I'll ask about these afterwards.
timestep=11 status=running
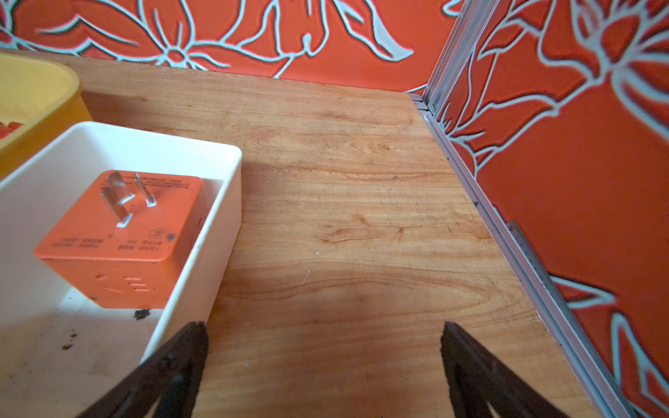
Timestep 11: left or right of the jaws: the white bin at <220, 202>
For the white bin at <220, 202>, it's left.
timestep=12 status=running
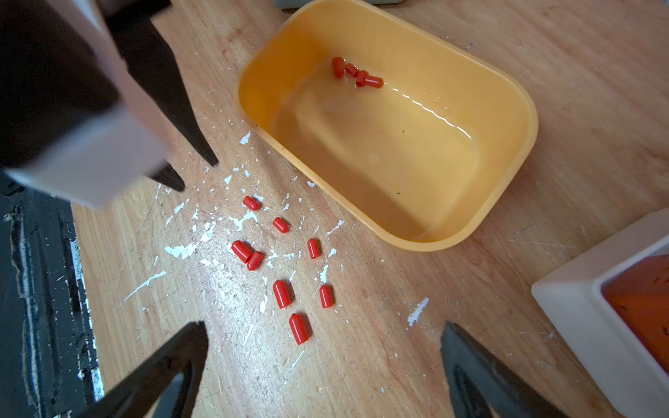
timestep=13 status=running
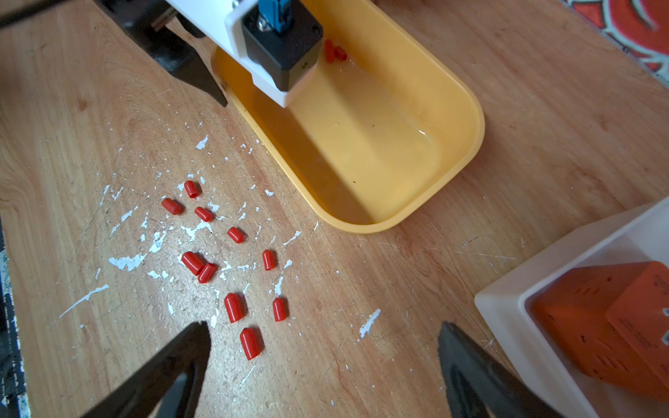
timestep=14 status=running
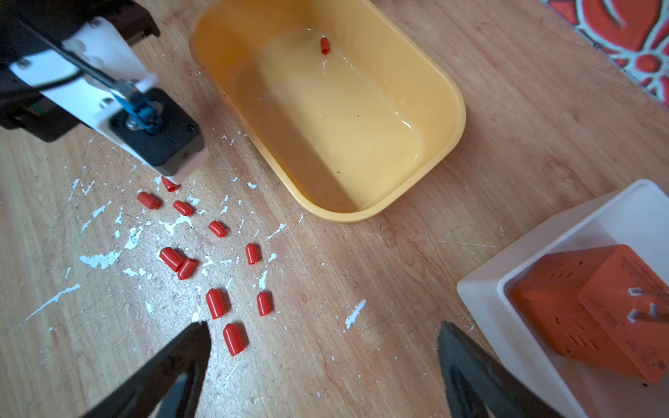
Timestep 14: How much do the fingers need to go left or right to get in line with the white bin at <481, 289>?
112 mm to the right, roughly.
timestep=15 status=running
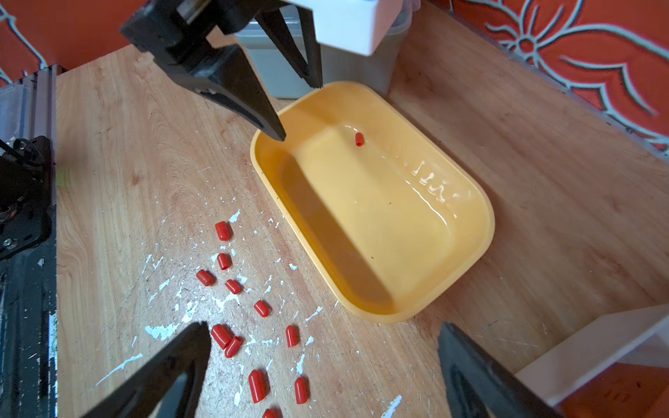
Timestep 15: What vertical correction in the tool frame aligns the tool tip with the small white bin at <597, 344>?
Go 79 mm down.
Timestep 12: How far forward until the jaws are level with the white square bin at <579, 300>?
Looks like 47 mm.
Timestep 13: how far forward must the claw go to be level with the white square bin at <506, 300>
55 mm from the fingertips.
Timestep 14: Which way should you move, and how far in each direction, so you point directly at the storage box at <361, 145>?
35 mm to the right and 27 mm up.
